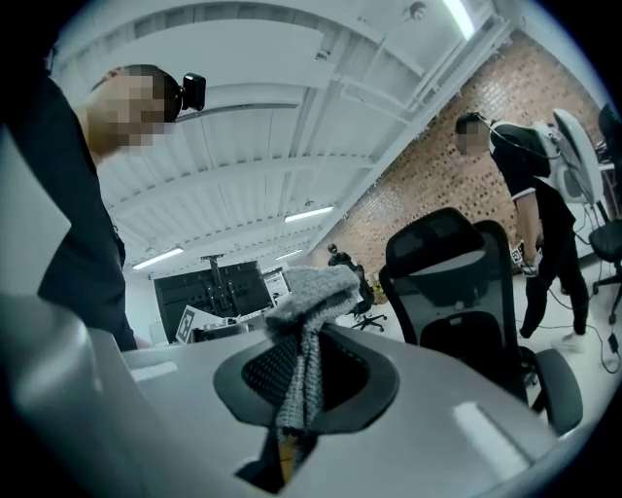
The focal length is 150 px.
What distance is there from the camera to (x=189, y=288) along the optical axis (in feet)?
3.830

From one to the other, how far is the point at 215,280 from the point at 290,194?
84.47 inches

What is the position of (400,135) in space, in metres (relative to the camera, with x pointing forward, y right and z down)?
(1.878, 1.484, -1.907)

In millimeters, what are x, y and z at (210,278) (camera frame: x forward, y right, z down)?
(1320, -1045, 300)

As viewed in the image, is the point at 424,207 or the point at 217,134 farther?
the point at 424,207

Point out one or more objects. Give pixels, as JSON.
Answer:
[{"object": "grey cloth", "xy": [309, 297]}]

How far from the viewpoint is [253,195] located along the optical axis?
7.888 ft

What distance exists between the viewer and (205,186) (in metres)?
1.610

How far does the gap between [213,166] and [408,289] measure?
2.292 meters

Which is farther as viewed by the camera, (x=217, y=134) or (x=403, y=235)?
(x=217, y=134)

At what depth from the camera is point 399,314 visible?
54.5cm

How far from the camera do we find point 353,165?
8.073 feet

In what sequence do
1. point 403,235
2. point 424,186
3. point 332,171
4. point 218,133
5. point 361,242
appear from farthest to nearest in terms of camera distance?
1. point 361,242
2. point 332,171
3. point 424,186
4. point 218,133
5. point 403,235

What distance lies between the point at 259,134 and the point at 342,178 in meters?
2.047

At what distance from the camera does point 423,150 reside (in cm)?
170.7

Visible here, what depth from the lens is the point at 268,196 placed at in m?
2.640

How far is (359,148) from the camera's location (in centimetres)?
228.3

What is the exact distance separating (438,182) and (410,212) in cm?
70.7
